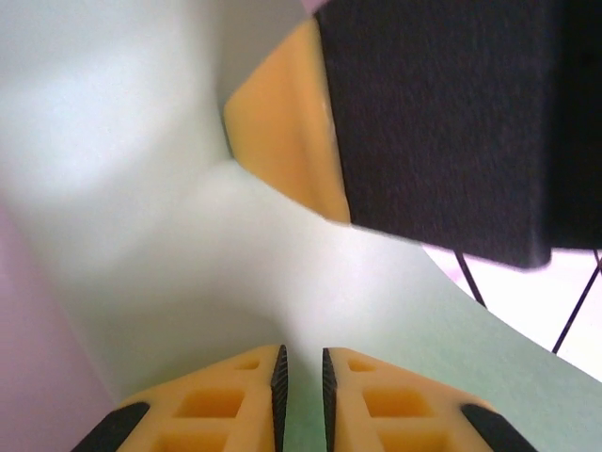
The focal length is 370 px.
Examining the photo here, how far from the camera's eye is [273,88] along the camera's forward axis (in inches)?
2.64

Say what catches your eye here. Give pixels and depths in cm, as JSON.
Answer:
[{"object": "paper", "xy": [188, 236], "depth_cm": 8.2}]

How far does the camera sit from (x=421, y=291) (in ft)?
0.412

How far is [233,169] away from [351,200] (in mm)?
37

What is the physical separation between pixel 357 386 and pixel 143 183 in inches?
2.33

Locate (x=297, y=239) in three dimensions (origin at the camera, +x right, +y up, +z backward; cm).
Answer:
(0.0, -0.3, -9.9)

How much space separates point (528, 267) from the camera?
0.199 feet

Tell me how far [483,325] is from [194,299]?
114 millimetres

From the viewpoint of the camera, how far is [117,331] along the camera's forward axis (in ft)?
0.246

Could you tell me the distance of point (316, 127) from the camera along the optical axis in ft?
0.204

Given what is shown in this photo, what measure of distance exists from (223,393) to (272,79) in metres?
0.059

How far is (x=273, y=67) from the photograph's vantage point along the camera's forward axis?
0.065m

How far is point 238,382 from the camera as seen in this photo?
71mm

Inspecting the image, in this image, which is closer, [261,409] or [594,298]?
[261,409]

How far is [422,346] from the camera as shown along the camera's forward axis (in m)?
0.124

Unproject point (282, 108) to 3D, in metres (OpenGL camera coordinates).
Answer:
(-0.003, 0.022, -0.067)

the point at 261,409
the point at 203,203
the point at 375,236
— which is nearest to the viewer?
the point at 261,409

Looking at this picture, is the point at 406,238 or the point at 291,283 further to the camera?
the point at 291,283
